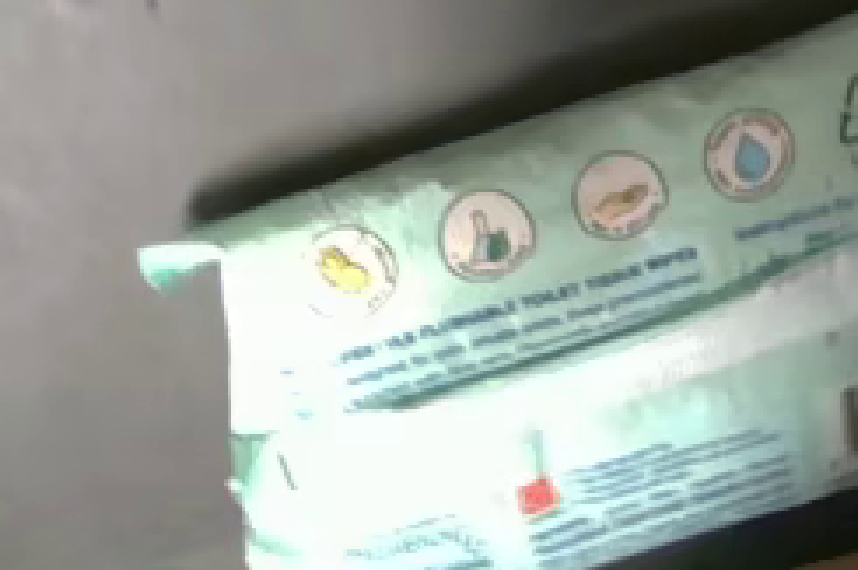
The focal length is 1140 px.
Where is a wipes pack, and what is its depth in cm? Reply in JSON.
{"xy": [607, 361], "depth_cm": 15.8}
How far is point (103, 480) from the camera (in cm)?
18.0
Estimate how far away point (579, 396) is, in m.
0.16
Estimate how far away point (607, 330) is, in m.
0.16
